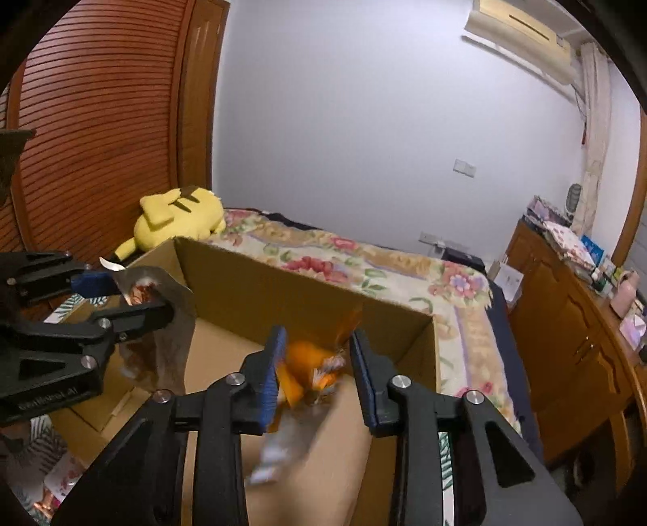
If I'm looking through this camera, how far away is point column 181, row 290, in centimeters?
12.6 centimeters.
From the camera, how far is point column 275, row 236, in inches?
43.4 inches.
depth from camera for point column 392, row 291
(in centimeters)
89.8 centimeters.
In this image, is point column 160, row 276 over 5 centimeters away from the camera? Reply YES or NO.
YES.
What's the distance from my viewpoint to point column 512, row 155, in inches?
48.4 inches.
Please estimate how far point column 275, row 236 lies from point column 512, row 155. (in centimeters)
171.6 centimeters.
